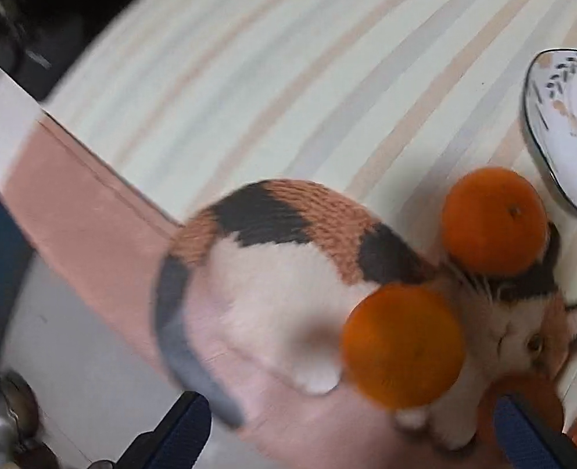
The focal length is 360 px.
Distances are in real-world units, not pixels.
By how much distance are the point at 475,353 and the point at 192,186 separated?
0.208 m

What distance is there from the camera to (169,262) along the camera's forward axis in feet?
0.733

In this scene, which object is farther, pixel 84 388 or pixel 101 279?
pixel 84 388

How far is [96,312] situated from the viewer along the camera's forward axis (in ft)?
0.744

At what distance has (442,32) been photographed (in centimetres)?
23.2

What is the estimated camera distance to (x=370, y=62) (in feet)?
0.765

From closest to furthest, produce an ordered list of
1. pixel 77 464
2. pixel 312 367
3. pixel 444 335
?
pixel 444 335 < pixel 312 367 < pixel 77 464

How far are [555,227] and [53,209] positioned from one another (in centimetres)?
37.9

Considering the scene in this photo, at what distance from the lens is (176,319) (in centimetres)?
21.5

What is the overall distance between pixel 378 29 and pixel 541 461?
0.928ft

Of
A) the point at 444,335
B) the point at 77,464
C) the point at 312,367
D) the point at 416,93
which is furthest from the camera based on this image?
the point at 77,464

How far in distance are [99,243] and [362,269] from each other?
0.186 metres

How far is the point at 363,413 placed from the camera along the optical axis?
18.7 cm

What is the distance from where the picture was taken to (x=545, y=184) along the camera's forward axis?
198mm

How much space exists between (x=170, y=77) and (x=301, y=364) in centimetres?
23.3

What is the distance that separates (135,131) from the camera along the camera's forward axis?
0.250m

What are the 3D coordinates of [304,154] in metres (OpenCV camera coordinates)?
(0.009, -0.051, 0.224)

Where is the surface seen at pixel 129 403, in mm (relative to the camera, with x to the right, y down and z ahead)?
(-538, 510, 978)

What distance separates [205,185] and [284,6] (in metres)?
0.166

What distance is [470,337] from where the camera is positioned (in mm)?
186

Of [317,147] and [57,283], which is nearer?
[317,147]

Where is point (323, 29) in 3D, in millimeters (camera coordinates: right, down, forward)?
(20, -161, 245)

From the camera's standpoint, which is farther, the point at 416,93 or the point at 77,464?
the point at 77,464
